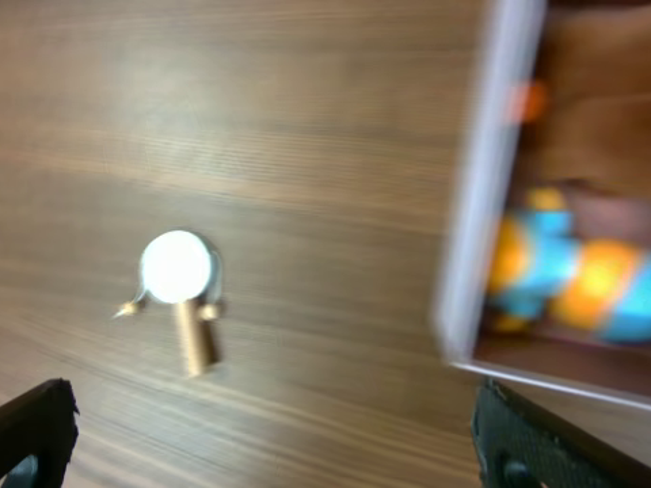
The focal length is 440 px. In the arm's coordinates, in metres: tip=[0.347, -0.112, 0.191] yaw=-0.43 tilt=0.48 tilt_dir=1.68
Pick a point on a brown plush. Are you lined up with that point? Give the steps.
Brown plush: pixel (620, 130)
Where the gripper would land: (353, 284)
Error right in the image ≈ 0.120 m
Error up in the image ≈ 0.081 m
Image right, in the arm's axes = (cos(yaw), sin(yaw)) = (cos(-0.43), sin(-0.43)) = (0.909, -0.417)
Image up, in the arm's axes = (-sin(yaw), cos(yaw)) = (0.417, 0.909)
Move = error right * image right + error up * image up = 0.120 * (0.909, -0.417) + 0.081 * (0.417, 0.909) = (0.143, 0.024) m
New position = tip + move = (0.347, -0.112) + (0.143, 0.024) = (0.490, -0.088) m
Distance to move = sqrt(0.143^2 + 0.024^2) = 0.145 m
Lined up (within 0.02 m)? 0.145 >= 0.02, so no
